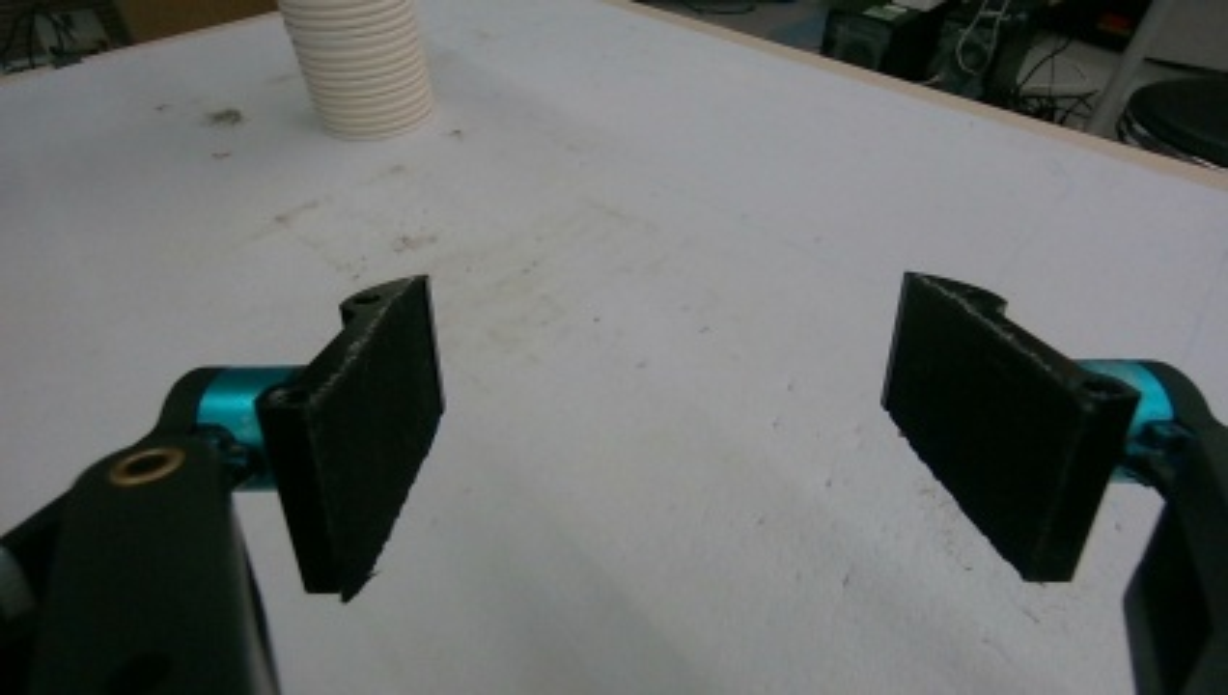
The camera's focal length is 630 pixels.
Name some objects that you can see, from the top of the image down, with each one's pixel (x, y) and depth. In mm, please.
white paper cup stack: [360, 62], 356 mm
black stool: [1180, 120], 856 mm

